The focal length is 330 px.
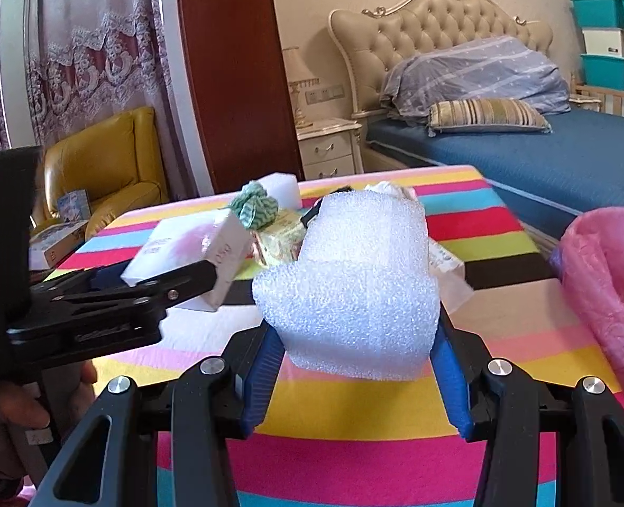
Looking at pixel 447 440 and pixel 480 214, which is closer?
pixel 447 440

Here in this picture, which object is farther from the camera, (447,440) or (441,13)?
(441,13)

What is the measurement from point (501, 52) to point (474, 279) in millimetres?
1972

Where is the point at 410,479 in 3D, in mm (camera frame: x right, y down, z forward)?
(46, 122, 138)

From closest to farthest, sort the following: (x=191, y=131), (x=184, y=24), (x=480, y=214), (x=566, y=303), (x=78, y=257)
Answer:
(x=566, y=303), (x=480, y=214), (x=78, y=257), (x=184, y=24), (x=191, y=131)

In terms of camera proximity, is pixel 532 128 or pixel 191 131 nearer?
pixel 532 128

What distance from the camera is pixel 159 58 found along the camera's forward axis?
149.4 centimetres

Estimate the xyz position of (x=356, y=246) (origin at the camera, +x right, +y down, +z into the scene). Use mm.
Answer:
(16, -3, 121)

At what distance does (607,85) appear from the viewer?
1799 mm

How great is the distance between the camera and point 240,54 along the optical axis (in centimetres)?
74.0

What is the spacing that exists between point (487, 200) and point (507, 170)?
63.3cm

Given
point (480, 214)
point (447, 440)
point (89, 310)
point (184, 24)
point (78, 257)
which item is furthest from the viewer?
point (184, 24)

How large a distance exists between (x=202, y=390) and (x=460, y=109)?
1.471 m

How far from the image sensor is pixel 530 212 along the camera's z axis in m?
0.807

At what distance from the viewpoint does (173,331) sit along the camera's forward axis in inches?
11.82

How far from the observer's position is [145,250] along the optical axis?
0.236 m

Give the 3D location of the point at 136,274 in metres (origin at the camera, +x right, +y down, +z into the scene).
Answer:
(-0.132, 0.018, 0.219)

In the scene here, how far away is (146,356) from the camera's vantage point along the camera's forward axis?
0.271m

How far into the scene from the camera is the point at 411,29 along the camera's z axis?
67.28 inches

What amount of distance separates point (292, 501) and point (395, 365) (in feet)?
0.366

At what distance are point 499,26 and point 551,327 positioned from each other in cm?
267.1

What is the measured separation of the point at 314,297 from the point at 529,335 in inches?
7.30

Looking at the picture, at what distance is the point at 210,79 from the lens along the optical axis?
75.6cm
